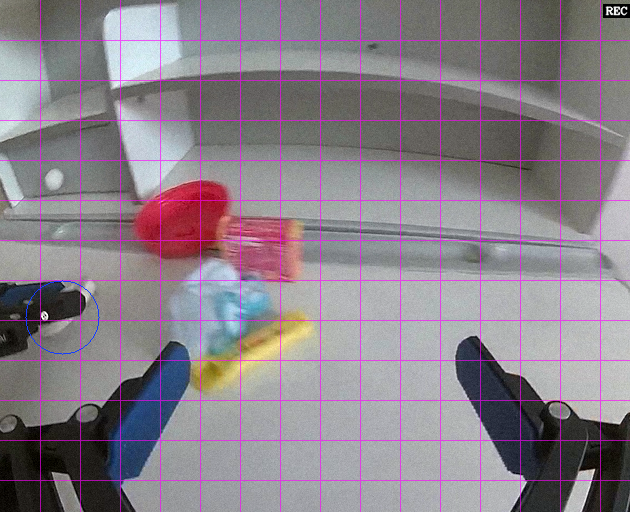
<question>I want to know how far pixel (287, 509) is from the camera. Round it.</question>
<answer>12 cm</answer>
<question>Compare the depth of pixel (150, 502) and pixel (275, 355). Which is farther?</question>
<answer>pixel (275, 355)</answer>
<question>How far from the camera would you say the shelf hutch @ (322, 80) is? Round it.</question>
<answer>22 cm</answer>
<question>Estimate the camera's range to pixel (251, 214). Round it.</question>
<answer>29 cm</answer>
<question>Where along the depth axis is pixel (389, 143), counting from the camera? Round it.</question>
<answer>40 cm</answer>
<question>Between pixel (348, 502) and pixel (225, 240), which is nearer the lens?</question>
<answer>pixel (348, 502)</answer>
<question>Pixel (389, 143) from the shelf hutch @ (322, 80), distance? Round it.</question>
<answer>20 cm</answer>
